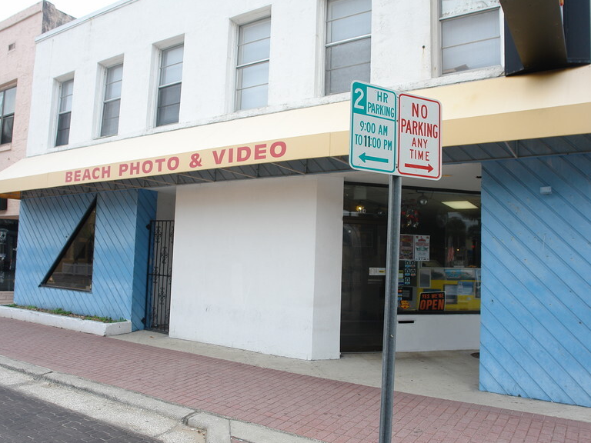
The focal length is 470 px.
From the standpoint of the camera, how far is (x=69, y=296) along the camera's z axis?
1139 cm

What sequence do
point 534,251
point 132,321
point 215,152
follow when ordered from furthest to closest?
point 132,321 → point 215,152 → point 534,251

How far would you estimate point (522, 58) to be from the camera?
555 centimetres

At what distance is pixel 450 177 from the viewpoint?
24.6 ft

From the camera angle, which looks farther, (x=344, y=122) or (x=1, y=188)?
(x=1, y=188)

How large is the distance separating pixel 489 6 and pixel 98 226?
908 cm

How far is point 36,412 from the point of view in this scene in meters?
5.52

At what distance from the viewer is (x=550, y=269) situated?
566 cm

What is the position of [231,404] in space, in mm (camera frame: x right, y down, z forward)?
(-757, 2168, 5567)

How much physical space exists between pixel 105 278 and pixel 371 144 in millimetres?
9156

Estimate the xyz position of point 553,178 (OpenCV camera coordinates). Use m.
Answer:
(3.21, -0.54, 5.71)

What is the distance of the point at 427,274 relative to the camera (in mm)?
8703

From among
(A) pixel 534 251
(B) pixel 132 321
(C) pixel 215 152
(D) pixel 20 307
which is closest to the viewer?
(A) pixel 534 251

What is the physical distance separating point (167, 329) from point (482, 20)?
27.8ft

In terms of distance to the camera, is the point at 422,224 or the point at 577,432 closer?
the point at 577,432

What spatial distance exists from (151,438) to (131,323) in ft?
18.7

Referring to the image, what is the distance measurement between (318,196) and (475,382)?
3639 millimetres

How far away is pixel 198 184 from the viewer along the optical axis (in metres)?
9.26

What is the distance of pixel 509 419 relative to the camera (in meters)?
4.98

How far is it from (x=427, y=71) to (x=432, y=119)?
3965 mm

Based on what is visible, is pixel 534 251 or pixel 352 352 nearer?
pixel 534 251

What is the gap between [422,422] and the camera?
4.95m

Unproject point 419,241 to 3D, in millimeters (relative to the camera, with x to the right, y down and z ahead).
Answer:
(2343, 369, 8748)
